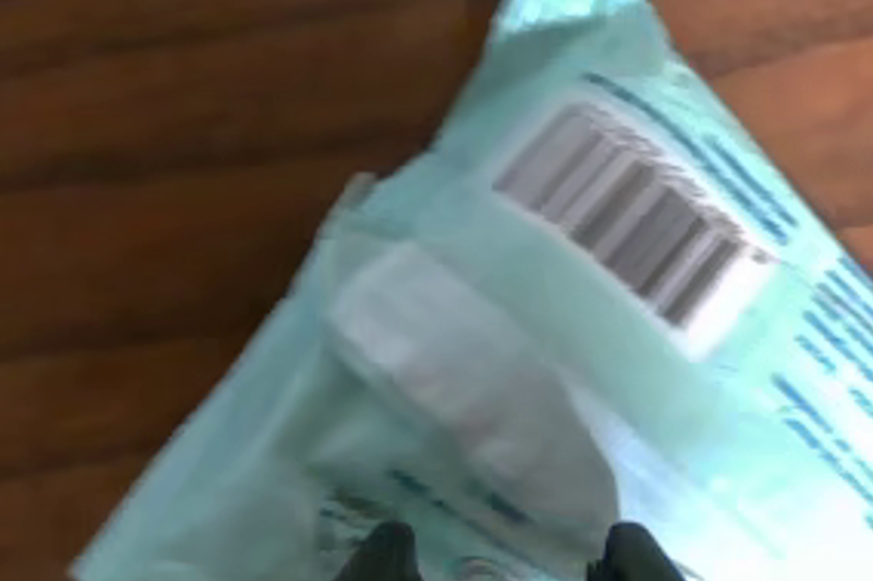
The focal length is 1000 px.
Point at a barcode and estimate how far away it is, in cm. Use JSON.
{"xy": [591, 176], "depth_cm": 10.1}
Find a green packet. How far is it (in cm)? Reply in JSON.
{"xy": [585, 345], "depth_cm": 9.6}
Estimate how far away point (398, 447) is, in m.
0.10
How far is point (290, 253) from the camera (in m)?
0.11
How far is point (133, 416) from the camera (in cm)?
10.8
